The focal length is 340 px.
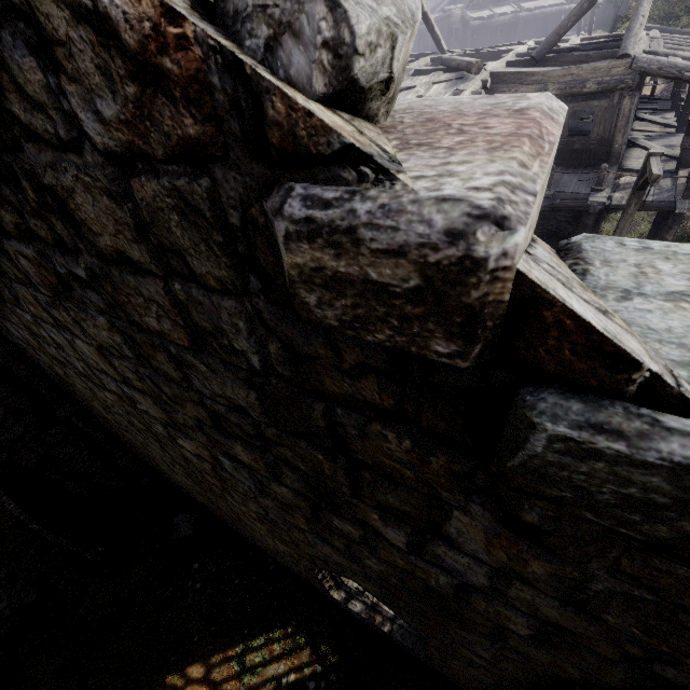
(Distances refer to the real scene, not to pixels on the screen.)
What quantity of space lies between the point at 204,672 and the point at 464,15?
151 ft

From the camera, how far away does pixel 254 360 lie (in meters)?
1.59

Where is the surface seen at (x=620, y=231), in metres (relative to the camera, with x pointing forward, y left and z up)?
(9.87, -7.88, 3.25)

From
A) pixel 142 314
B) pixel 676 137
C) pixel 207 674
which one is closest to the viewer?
pixel 142 314

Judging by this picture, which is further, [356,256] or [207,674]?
[207,674]

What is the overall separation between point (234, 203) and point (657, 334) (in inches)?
48.9

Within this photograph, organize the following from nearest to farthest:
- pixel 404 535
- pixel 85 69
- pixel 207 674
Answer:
1. pixel 85 69
2. pixel 404 535
3. pixel 207 674

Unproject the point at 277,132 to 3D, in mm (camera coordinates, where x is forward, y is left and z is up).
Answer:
(808, 158, 499)

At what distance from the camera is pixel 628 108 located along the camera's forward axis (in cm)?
1131

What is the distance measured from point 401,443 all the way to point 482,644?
2.74 metres

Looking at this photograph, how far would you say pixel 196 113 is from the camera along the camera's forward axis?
2.90 feet

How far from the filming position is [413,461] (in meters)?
1.48

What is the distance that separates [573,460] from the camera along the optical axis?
89cm

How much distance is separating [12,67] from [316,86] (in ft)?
3.60

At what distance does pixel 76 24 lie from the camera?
891 millimetres

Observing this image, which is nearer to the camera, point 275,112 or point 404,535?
point 275,112

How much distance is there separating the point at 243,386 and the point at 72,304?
59.6 inches

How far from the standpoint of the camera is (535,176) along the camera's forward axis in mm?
778

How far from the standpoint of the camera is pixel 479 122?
3.26 feet

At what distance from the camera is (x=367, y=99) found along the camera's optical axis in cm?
97

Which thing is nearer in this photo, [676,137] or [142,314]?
[142,314]

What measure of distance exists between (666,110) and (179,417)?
25.2m

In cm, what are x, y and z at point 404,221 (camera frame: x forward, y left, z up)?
(73, -13, 26)
